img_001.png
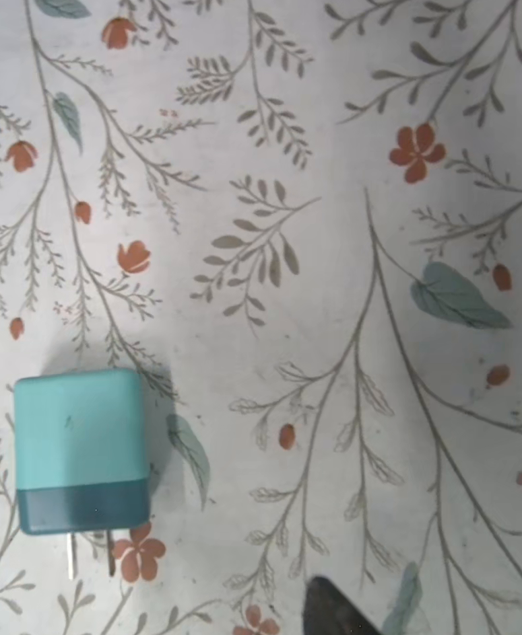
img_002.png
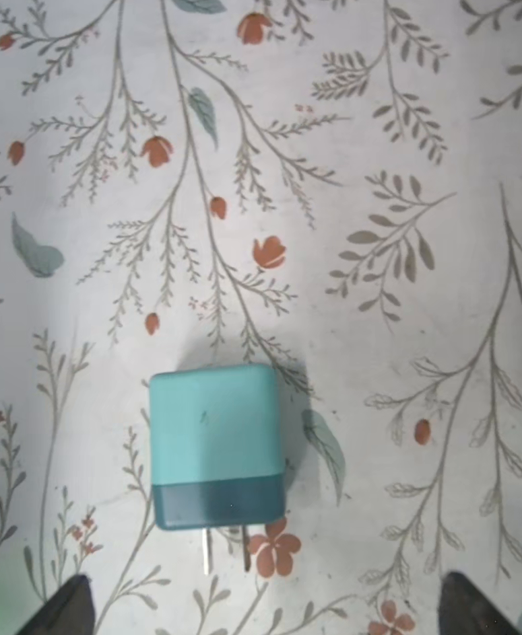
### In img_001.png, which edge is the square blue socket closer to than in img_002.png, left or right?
Left

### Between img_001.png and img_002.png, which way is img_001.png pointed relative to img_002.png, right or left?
Right

